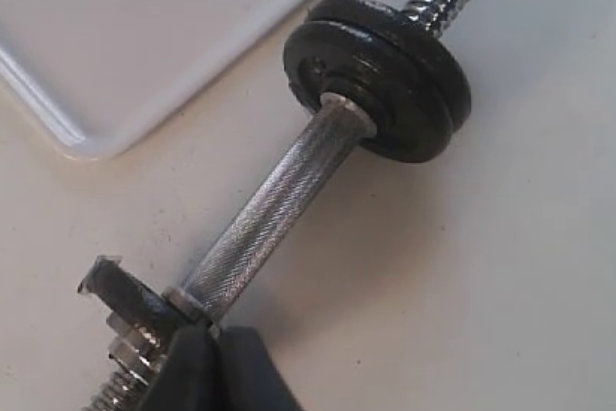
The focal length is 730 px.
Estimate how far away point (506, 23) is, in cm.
41.5
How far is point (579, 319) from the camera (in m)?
0.355
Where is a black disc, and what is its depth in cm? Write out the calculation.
Position in the image: (335, 57)
Edge pixels: (290, 35), (446, 143)
Size in the image = sqrt((446 - 290)**2 + (143 - 35)**2) = 190 px
Actual size ~ 8.8 cm
Depth = focal length * actual size / size in the image = 730 * 8.8 / 190 = 33.8 cm
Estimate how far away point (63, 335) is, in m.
0.380
